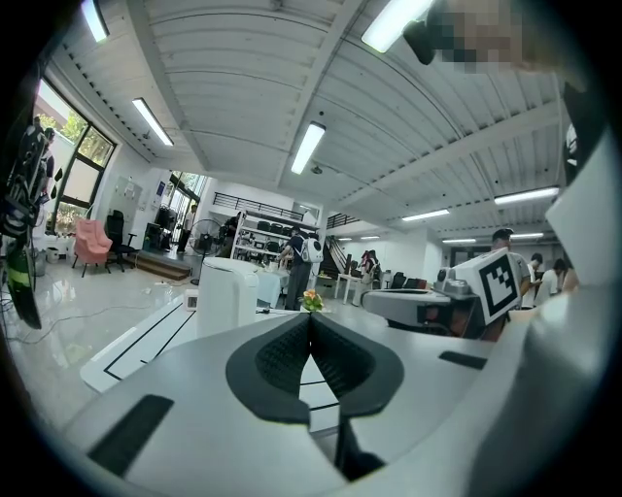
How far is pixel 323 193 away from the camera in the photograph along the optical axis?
152.10 inches

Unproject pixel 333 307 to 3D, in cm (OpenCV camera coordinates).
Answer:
(57.9, 146.6, 319.5)

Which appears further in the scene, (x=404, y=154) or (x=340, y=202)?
(x=340, y=202)

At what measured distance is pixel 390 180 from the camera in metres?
2.37

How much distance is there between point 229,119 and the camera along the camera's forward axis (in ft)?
5.44

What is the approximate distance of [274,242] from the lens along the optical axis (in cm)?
327.2

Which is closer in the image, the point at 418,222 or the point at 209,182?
the point at 418,222

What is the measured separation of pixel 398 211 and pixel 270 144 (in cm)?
360.5

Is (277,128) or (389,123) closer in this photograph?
(389,123)

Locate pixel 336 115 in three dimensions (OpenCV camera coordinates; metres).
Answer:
(0.350, -1.613, 1.461)

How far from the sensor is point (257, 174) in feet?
10.87

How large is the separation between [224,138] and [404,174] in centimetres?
321.1

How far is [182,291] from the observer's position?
2.04 meters

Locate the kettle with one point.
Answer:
(228, 290)

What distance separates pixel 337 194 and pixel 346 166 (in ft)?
4.10

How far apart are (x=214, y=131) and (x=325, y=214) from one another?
315.6 cm

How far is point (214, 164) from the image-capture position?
2.99m

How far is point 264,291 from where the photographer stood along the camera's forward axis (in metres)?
2.31
